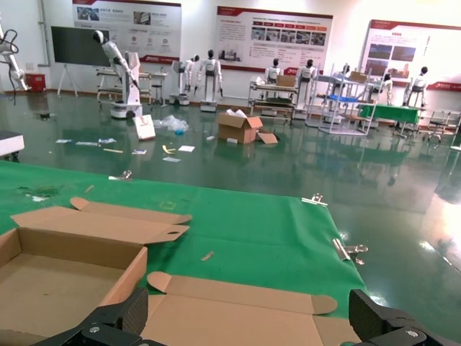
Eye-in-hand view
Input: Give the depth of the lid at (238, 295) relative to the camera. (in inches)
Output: 18 in, roughly.
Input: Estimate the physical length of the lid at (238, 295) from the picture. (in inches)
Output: 12 in, roughly.
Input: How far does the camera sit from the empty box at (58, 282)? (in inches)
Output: Its depth is about 18 in.
